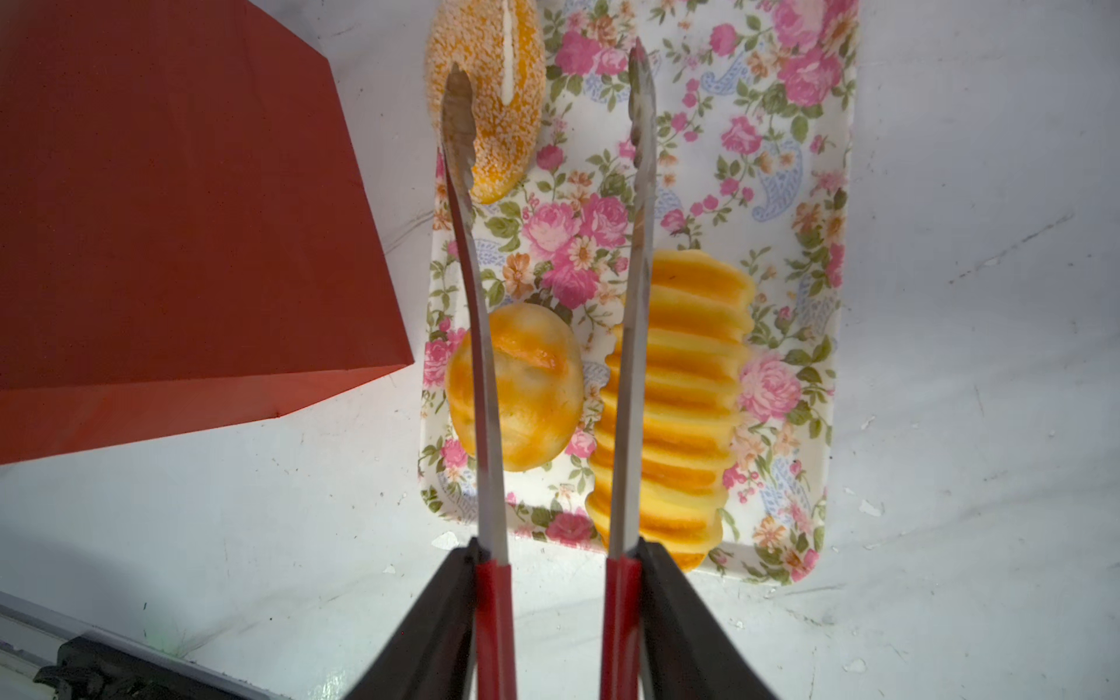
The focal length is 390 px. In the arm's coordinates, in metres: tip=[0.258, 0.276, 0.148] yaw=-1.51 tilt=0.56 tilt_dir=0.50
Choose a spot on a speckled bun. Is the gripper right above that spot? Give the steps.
Speckled bun: pixel (468, 37)
Going straight down, the gripper lands at: (608, 463)
Error right in the image ≈ -0.064 m
Error up in the image ≈ 0.190 m
Image right, in the arm's axes = (cos(yaw), sin(yaw)) = (cos(-1.51), sin(-1.51)) = (0.061, -0.998)
Image up, in the arm's axes = (-sin(yaw), cos(yaw)) = (0.998, 0.061)
Move = error right × image right + error up × image up = -0.064 × (0.061, -0.998) + 0.190 × (0.998, 0.061) = (0.186, 0.075) m
New position = tip + move = (0.258, 0.276) + (0.186, 0.075) = (0.444, 0.351) m
Distance to move = √(0.186² + 0.075²) = 0.201 m
Lined up (within 0.02 m)? 0.201 ≥ 0.02, so no
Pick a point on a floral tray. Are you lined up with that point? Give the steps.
Floral tray: pixel (752, 64)
Going straight down, the gripper lands at: (608, 463)
Error right in the image ≈ 0.072 m
Error up in the image ≈ 0.192 m
Image right, in the arm's axes = (cos(yaw), sin(yaw)) = (cos(-1.51), sin(-1.51)) = (0.061, -0.998)
Image up, in the arm's axes = (-sin(yaw), cos(yaw)) = (0.998, 0.061)
Move = error right × image right + error up × image up = 0.072 × (0.061, -0.998) + 0.192 × (0.998, 0.061) = (0.196, -0.060) m
New position = tip + move = (0.258, 0.276) + (0.196, -0.060) = (0.454, 0.216) m
Distance to move = √(0.196² + (-0.060)²) = 0.205 m
Lined up (within 0.02 m)? 0.205 ≥ 0.02, so no
